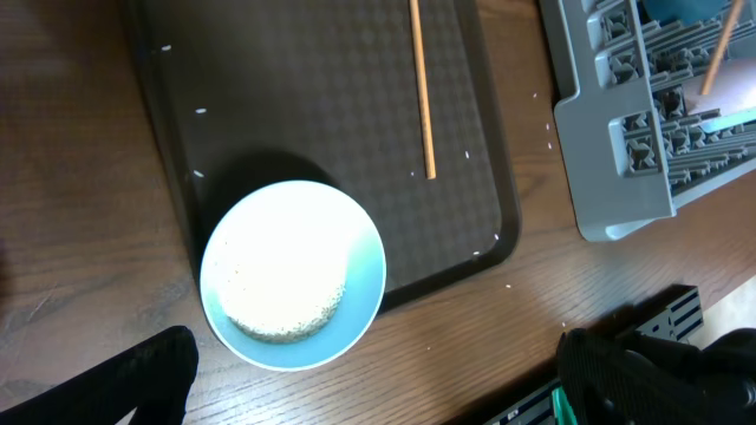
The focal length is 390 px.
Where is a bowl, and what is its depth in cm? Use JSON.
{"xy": [298, 226], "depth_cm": 27.5}
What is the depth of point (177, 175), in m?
0.252
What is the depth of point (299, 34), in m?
0.301
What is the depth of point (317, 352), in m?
0.254
